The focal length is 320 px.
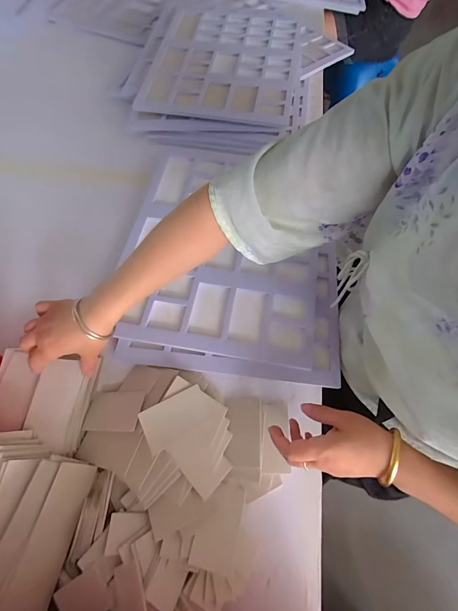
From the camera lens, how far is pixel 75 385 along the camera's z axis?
48.1 cm

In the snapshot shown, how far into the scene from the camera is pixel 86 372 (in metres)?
0.47

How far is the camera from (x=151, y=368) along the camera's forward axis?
51.1 cm

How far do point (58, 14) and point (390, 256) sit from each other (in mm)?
1212

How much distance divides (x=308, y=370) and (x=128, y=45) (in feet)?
3.37

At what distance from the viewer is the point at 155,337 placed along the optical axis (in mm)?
518

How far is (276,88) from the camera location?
26.98 inches

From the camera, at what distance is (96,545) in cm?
40.5

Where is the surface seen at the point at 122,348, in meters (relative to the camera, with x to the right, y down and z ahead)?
(-0.167, 0.064, 0.525)

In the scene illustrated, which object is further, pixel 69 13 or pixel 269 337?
pixel 69 13

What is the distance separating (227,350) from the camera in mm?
514

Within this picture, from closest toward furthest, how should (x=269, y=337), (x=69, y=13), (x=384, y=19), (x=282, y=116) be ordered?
(x=269, y=337) → (x=282, y=116) → (x=69, y=13) → (x=384, y=19)

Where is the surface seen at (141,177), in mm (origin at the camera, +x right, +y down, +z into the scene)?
(-203, -299, 722)

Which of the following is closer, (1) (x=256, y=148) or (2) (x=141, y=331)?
(2) (x=141, y=331)

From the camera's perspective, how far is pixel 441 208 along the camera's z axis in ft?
0.80

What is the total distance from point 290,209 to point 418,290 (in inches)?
5.66

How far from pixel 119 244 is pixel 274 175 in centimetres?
48.2

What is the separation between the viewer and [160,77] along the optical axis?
71.3 centimetres

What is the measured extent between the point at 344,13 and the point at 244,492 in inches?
55.08

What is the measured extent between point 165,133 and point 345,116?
0.56 metres

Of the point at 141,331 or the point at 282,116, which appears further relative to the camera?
the point at 282,116

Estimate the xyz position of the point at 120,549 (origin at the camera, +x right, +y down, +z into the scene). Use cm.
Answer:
(-11.9, 26.8, 39.7)

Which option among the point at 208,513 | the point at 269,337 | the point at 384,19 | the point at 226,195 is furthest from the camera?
the point at 384,19
